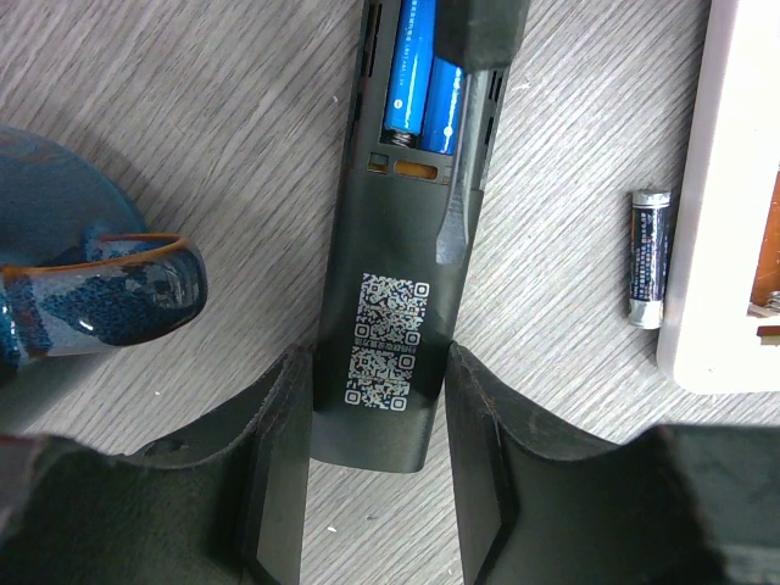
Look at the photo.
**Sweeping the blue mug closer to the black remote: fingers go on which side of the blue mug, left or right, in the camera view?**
left

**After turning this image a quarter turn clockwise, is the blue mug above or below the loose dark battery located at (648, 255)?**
above

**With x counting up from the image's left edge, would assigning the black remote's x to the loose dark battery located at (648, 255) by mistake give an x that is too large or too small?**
too small

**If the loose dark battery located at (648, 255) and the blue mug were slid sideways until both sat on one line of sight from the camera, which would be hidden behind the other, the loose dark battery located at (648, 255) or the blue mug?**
the loose dark battery

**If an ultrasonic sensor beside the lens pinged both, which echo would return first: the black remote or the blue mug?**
the blue mug

